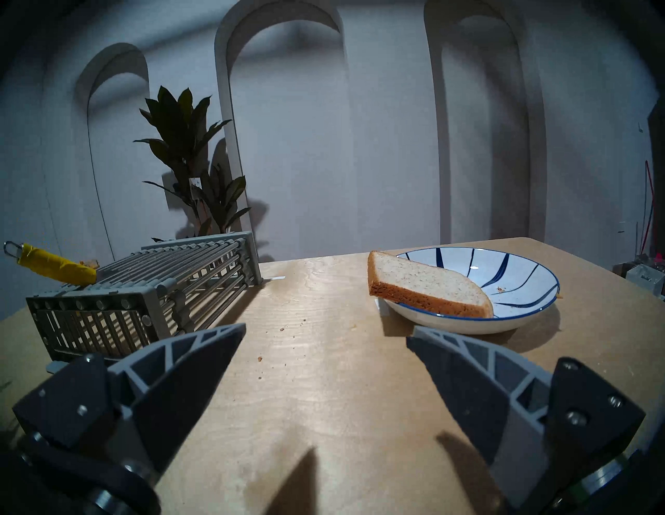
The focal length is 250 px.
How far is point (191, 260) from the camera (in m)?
0.296
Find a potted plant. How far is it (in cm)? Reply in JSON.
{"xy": [178, 122], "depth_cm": 120.5}
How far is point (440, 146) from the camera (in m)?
1.635
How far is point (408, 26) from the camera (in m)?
1.265
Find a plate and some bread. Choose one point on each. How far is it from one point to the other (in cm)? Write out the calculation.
Plate: pixel (520, 286), depth: about 26.8 cm
Bread: pixel (432, 279), depth: about 27.6 cm
Offset across the image: about 10.5 cm
Depth offset = 27.6 - 26.8 = 0.8 cm
Total distance = sqrt(offset across the image^2 + depth offset^2) = sqrt(10.5^2 + 0.8^2) = 10.5 cm
